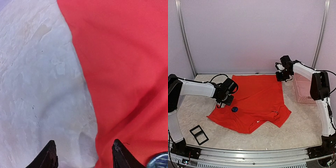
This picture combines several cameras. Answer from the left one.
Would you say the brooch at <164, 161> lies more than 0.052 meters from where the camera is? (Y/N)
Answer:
Y.
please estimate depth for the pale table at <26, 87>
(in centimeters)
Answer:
Approximately 17.7 centimeters.
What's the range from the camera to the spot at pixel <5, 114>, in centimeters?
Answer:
Approximately 19.1 centimeters.
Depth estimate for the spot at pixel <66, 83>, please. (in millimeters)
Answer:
Approximately 153 millimeters.
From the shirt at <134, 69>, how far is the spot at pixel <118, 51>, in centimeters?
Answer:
Approximately 2.8 centimeters.
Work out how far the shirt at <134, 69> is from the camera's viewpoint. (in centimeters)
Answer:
Approximately 12.3 centimeters.
